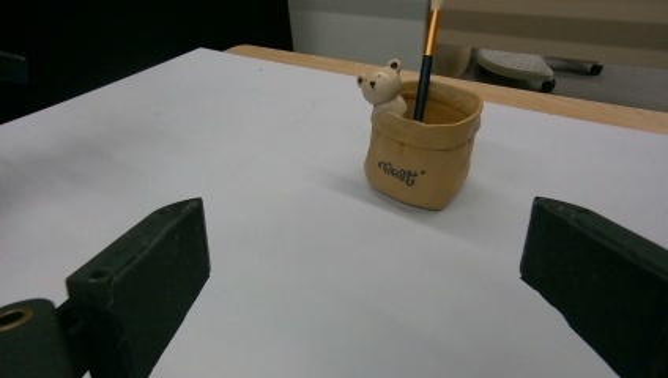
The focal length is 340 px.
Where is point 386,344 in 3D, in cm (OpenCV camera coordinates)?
(3.0, 8.6, 19.0)

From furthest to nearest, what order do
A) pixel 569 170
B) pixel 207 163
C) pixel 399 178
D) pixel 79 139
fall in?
1. pixel 79 139
2. pixel 207 163
3. pixel 569 170
4. pixel 399 178

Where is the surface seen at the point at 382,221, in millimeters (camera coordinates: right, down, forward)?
(37, 25, 263)

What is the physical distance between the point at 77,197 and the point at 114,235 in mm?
84

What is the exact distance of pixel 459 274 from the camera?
0.220m

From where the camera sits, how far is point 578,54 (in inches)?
46.22

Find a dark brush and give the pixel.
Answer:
(426, 66)

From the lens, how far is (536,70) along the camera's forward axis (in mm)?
1601

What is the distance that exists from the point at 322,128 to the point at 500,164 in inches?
7.26

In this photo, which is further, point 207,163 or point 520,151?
point 207,163

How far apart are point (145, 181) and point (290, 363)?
0.783 feet

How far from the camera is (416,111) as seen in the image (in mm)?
250

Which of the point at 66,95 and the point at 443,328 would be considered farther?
the point at 66,95

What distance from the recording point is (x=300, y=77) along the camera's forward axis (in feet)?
1.638

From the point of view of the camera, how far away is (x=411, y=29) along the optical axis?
4.659 feet

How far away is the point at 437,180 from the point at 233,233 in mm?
159

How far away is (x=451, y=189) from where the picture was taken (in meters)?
0.256

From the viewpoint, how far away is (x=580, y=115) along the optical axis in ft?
1.278
